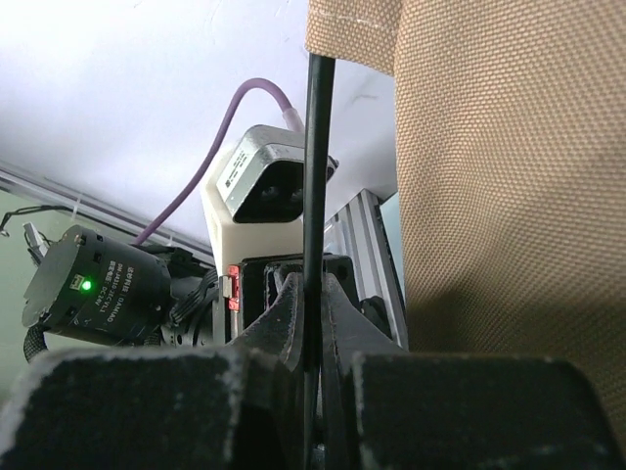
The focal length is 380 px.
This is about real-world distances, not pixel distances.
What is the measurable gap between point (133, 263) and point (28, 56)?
1.400 ft

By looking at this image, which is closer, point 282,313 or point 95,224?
point 282,313

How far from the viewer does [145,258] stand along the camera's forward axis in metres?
0.219

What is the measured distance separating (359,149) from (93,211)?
0.443 metres

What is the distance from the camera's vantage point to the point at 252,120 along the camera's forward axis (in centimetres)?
55.7

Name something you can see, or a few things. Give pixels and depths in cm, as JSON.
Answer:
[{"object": "thin black pole", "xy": [315, 147], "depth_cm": 10.2}]

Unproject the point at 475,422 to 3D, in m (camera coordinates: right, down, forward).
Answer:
(0.012, 0.015, 0.030)

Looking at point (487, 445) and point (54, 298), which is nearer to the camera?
point (487, 445)

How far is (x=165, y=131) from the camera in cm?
55.1

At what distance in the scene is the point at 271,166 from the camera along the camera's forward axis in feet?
0.535

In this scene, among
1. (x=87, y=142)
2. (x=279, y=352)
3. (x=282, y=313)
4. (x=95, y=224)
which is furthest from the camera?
(x=95, y=224)

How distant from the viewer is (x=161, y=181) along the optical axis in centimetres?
61.7

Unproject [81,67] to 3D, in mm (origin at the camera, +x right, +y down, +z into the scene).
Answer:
(-296, -213, 474)

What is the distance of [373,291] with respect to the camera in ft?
1.751

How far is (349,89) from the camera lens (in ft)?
1.744

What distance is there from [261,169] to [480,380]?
0.467ft

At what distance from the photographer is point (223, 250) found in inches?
6.89

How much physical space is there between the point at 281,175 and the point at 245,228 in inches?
1.24
